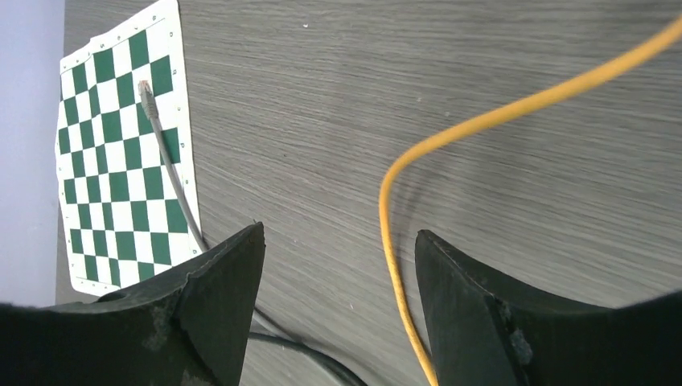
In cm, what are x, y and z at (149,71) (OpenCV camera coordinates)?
(-20.9, -13.2, 37.2)

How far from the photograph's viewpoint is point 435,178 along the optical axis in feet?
0.73

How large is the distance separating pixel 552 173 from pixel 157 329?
0.20 metres

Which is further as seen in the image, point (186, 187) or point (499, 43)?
point (186, 187)

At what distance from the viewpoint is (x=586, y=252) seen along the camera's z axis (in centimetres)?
18.2

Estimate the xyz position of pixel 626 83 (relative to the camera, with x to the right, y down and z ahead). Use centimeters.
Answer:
(13.9, -5.4, 16.8)

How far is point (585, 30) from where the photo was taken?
17.5 cm

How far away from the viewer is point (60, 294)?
1.830ft

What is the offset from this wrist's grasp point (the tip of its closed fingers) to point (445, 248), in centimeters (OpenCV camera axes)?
(3.7, 0.1, -3.6)

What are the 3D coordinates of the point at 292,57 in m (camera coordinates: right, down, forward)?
(-0.040, -0.107, 0.272)

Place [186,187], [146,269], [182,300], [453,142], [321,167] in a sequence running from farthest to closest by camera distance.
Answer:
[146,269] > [186,187] > [321,167] > [453,142] > [182,300]

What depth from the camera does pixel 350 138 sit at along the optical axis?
251 mm

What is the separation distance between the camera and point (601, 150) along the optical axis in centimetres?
17.5

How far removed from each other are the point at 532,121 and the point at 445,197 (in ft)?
0.21

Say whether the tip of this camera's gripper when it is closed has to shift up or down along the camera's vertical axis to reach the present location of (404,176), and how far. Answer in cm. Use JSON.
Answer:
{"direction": "up", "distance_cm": 2.9}

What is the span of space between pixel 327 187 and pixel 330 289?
8.0cm

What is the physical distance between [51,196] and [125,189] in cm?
28.7

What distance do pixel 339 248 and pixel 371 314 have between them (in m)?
0.05

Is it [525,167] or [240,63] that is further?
[240,63]

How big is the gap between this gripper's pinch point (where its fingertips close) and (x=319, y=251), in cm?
12.9

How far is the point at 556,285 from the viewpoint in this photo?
7.52 inches

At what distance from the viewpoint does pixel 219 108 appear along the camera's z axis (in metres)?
0.32

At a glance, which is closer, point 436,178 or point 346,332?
point 436,178

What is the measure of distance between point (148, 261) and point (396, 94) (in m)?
0.35

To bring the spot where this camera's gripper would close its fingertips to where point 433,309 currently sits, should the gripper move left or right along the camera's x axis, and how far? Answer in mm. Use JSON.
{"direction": "right", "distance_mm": 33}

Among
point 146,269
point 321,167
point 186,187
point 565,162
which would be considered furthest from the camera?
point 146,269

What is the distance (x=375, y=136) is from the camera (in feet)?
0.79
